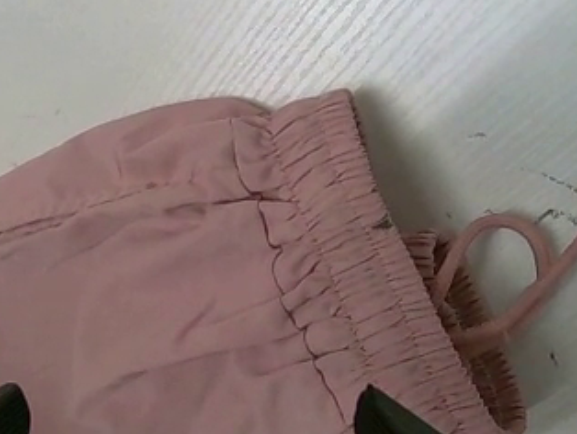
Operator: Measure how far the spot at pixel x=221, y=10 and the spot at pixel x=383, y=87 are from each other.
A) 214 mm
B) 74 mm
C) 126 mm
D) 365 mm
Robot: B
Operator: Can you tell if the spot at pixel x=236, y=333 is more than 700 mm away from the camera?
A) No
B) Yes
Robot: A
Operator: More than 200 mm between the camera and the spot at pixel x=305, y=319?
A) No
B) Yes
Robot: B
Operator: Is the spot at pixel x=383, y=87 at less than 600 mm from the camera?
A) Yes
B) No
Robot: A
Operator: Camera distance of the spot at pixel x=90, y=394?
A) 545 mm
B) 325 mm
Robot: B
